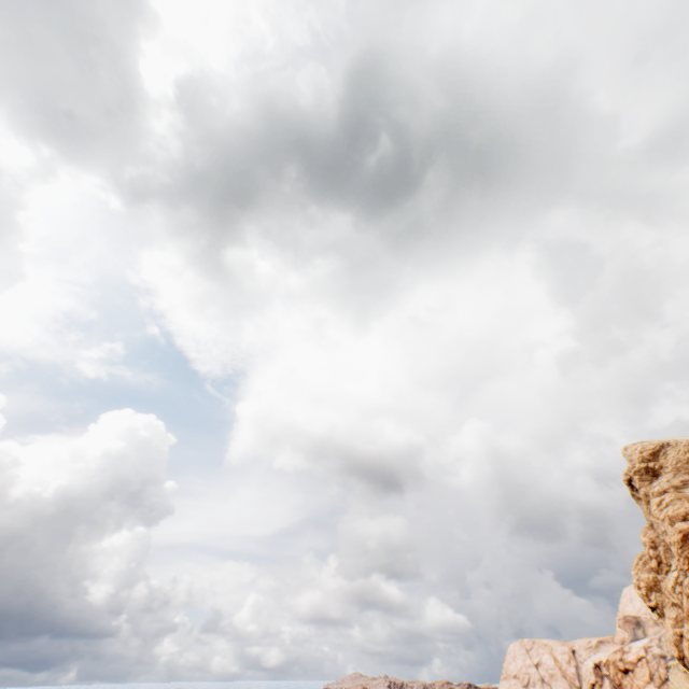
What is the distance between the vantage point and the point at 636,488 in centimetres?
3584

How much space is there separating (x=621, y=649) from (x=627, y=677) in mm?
4707

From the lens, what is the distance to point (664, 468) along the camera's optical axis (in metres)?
34.3

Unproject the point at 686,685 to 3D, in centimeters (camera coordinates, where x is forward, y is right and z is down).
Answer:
(5866, 5820, 5801)

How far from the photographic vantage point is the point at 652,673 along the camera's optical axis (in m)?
72.0

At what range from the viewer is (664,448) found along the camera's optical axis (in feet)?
116

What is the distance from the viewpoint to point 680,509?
28078mm

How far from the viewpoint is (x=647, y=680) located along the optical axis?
72250mm

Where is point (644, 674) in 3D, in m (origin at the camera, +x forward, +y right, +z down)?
(73.12, 63.64, 70.04)

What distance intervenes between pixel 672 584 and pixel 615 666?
8305cm

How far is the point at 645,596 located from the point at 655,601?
0.91 metres

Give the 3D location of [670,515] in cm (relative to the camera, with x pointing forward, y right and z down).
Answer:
(2861, 2704, 1417)

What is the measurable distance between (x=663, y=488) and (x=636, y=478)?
9.77 ft

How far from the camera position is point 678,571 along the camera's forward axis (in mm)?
26016

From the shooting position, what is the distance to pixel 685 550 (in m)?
23.6

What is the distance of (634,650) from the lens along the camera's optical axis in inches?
3017

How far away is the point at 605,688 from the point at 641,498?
272ft
